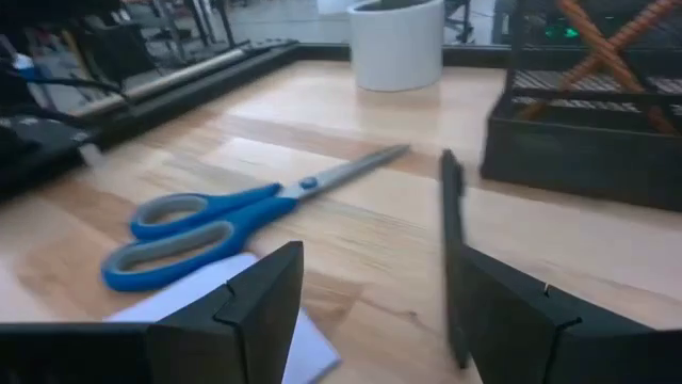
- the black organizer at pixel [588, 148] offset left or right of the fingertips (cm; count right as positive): 11
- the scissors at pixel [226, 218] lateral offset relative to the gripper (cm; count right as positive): -7
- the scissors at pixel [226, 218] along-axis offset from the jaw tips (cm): 8
